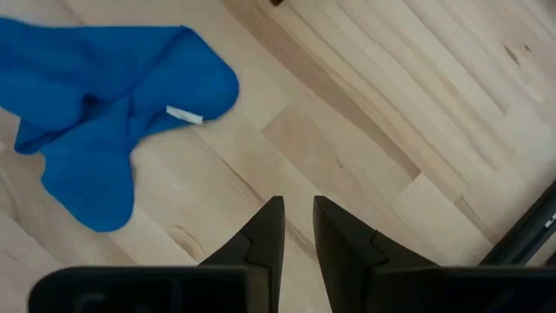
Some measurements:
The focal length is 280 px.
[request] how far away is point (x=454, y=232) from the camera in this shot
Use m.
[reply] 0.302 metres
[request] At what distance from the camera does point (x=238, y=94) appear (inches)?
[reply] 11.3 inches
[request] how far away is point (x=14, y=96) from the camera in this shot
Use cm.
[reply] 23.6 centimetres
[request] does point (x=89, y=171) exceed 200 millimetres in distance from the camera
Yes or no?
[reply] yes
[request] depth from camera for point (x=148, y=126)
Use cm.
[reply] 27.2 centimetres
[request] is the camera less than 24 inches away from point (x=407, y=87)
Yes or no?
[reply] yes
